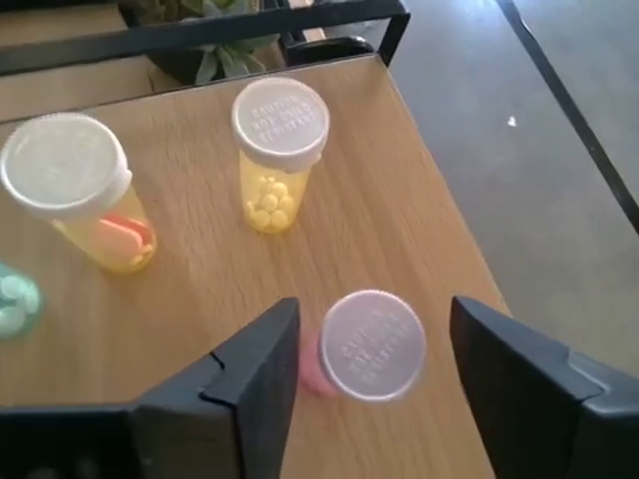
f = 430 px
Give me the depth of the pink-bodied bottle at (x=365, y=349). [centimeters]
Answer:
Approx. 10 centimeters
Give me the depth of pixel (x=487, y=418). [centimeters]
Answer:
Approx. 8 centimeters
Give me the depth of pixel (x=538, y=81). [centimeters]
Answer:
Approx. 161 centimeters
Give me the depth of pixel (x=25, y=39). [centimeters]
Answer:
Approx. 35 centimeters
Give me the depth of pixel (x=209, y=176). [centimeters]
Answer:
Approx. 17 centimeters
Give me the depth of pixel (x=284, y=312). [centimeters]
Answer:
Approx. 9 centimeters
